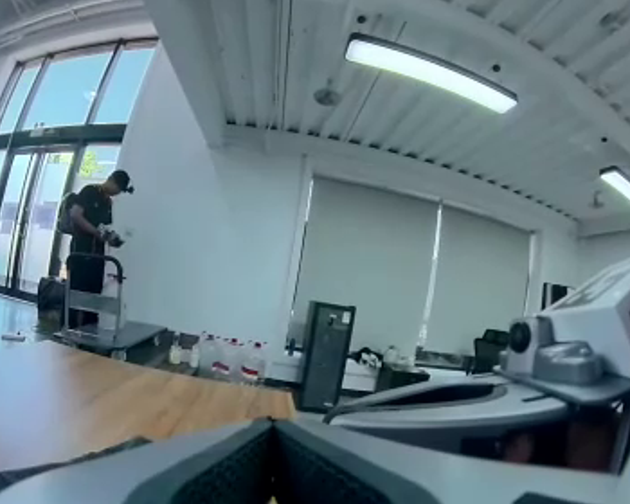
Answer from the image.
Q: How much distance separates the camera from pixel (42, 306)?
A: 2.23 meters
Q: I'd like the distance from the camera to pixel (276, 108).
A: 2.68 meters
Q: In three-dimensional space, how far apart are pixel (242, 40) and pixel (276, 243)?
A: 1.99 meters
Q: Guess how far pixel (474, 182) is from the lens.
A: 3.47 meters
Q: Tell me the distance between pixel (474, 182) and pixel (276, 108).
A: 2.67 meters
Q: How far is pixel (341, 40) from me, looking through this camera?
A: 1.75 meters
Q: Do you think pixel (276, 243) or pixel (242, 40) is closer to the camera?
A: Pixel (242, 40)
Q: Under 5.5 meters from the camera, pixel (202, 312)? (yes/no)
A: Yes
